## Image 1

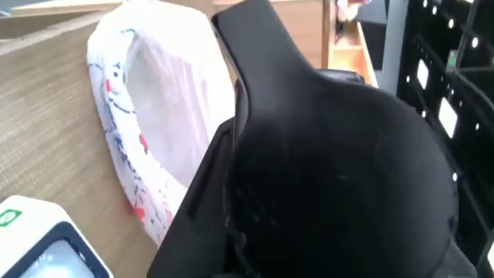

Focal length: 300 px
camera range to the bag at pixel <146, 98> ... 476 millimeters.
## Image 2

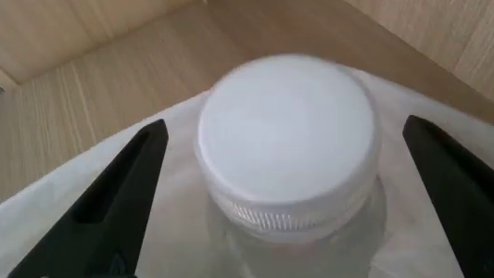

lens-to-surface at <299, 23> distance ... 418 millimeters.
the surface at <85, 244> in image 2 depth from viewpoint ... 73 millimeters.
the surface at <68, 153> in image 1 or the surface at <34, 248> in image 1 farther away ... The surface at <68, 153> in image 1.
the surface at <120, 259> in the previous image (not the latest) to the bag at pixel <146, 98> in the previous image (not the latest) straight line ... 243 millimeters.
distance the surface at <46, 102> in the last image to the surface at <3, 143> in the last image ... 67 millimeters.
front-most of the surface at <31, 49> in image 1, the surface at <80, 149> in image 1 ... The surface at <31, 49> in image 1.
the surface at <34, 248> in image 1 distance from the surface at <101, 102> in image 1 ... 161 millimeters.
